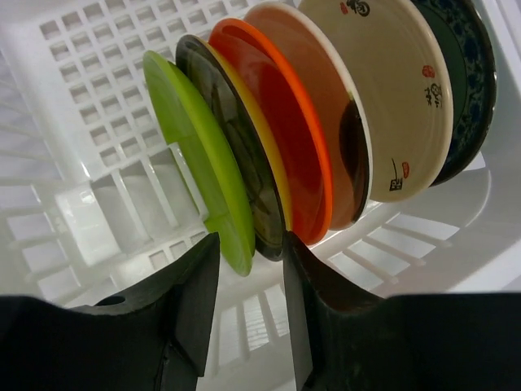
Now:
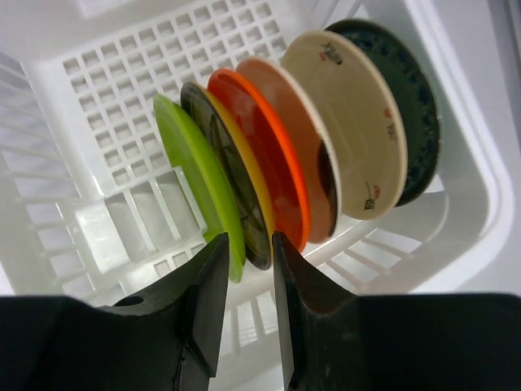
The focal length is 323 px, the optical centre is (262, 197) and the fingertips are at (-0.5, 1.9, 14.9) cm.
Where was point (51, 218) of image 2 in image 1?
[26, 203]
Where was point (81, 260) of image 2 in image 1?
[63, 251]
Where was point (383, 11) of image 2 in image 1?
out of view
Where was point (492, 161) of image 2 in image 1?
out of view
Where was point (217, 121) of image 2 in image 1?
[220, 87]
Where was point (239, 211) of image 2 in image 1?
[246, 193]
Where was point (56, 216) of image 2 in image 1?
[32, 200]
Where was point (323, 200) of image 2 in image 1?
[346, 180]
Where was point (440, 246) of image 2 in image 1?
[483, 232]
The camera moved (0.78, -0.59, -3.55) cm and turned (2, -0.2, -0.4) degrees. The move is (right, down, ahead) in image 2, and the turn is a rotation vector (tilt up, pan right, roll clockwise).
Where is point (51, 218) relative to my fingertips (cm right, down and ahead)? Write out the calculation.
Same point in image 1: (26, 203)
Lens distortion: small
Corrected for the turn = (26, 203) rotated by (-2, 0.2, 0.4) degrees = (27, 213)
Parallax in x = 27 - 51 = -24 px
Pixels from centre = 27 - 262 = -235 px
Depth = (focal length * move right - pixels from centre * move ahead) / parallax = (323 * 0.78 - (-235) * (-3.55)) / (-24) = (251.94 - 834.25) / (-24) = -582.31 / (-24) = 24.3 cm
Right of the camera ~ -16.1 cm
Down from the camera ~ 1.6 cm
From the fingertips = (right, down, depth) - fingertips = (-16.1, 1.6, 24.3) - (-0.5, 1.9, 14.9) = (-15.6, -0.3, 9.4) cm
Would closing now pinch that exact spot? no
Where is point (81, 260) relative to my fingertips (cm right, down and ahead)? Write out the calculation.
Same point in image 1: (63, 251)
Lens distortion: small
Corrected for the turn = (63, 251) rotated by (-2, 0.2, 0.4) degrees = (63, 261)
Parallax in x = 63 - 81 = -18 px
Pixels from centre = 63 - 262 = -199 px
Depth = (focal length * move right - pixels from centre * move ahead) / parallax = (323 * 0.78 - (-199) * (-3.55)) / (-18) = (251.94 - 706.45) / (-18) = -454.51 / (-18) = 25.3 cm
Right of the camera = (x - centre x) * depth / focal length = (81 - 262) * 25.3 / 323 = -14.2 cm
Down from the camera = (y - centre y) * depth / focal length = (260 - 197) * 25.3 / 323 = 4.9 cm
From the fingertips = (right, down, depth) - fingertips = (-14.2, 4.9, 25.3) - (-0.5, 1.9, 14.9) = (-13.7, 3.0, 10.4) cm
Would closing now pinch that exact spot? no
